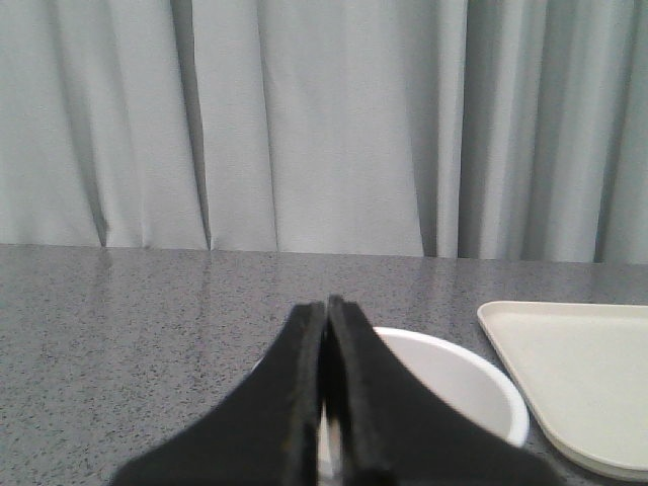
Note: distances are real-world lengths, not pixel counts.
Prompt: What's the as-the-crow-flies distance from point x=48, y=402 to point x=21, y=205?
Response: 43.0 cm.

Prompt: What's the z-distance of point x=48, y=402 from the camera?
Response: 31.3 cm.

Prompt: Depth of point x=21, y=205 from the viewer?
Response: 65.5 cm.

Prompt: Straight-line distance, point x=256, y=297 to point x=306, y=459?
Response: 43.5 cm.

Prompt: What's the depth of point x=312, y=163 in this frame?
Response: 63.9 cm.

Prompt: Distance of point x=256, y=297 from camera < 120 cm?
Response: Yes.

